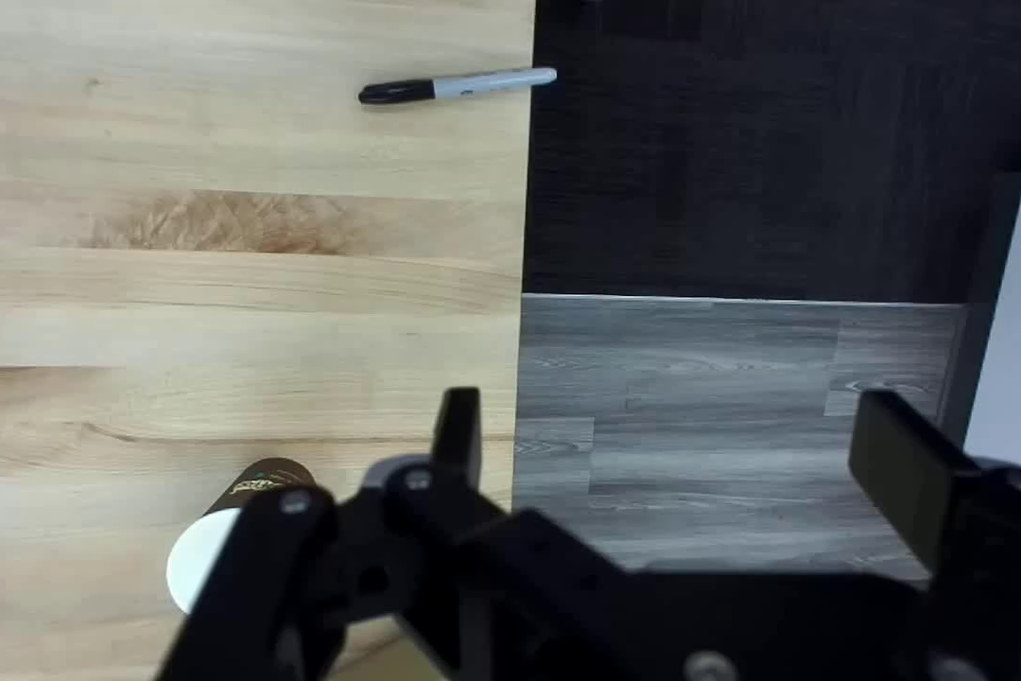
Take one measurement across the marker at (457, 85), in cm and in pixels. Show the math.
Real span ≈ 13.7 cm
Endpoints: (358, 96), (555, 76)
Span in pixels = √((555 - 358)² + (96 - 76)²) = 198 px
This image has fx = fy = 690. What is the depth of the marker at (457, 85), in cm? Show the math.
Depth = focal length · real span / span in pixels = 690 · 13.7 / 198 = 47.7 cm
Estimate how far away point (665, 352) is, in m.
1.539
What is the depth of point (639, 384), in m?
1.549
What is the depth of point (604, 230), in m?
1.450
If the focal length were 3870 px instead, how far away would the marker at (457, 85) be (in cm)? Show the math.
Depth = focal length · real span / span in pixels = 3870 · 13.7 / 198 = 267.8 cm
